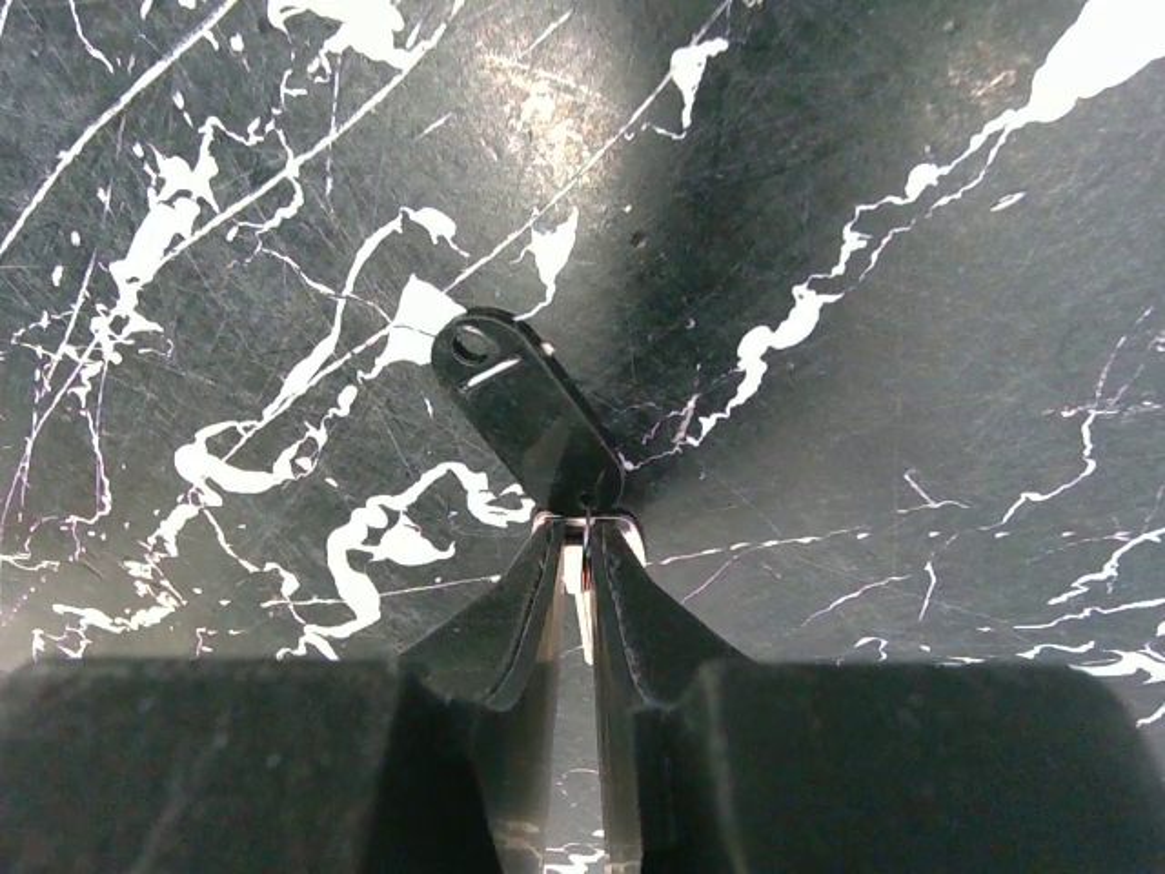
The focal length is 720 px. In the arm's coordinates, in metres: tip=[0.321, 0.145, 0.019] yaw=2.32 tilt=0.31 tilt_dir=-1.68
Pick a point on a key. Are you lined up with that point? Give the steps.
Key: at (523, 416)
Spot straight below the gripper: (577, 534)
Gap right in the image ≈ -0.012 m
Gap up in the image ≈ 0.026 m
Image right, in the arm's axes = (cos(yaw), sin(yaw)) = (cos(2.32), sin(2.32)) = (-0.681, 0.732)
Image up, in the arm's axes = (-sin(yaw), cos(yaw)) = (-0.732, -0.681)
Move = gap right · image right + gap up · image up = -0.012 · (-0.681, 0.732) + 0.026 · (-0.732, -0.681) = (-0.011, -0.026) m
Target = tip + move = (0.321, 0.145) + (-0.011, -0.026) = (0.310, 0.119) m
Length of the move = √((-0.011)² + (-0.026)²) = 0.028 m
Lined up (within 0.02 m)? 0.028 ≥ 0.02, so no
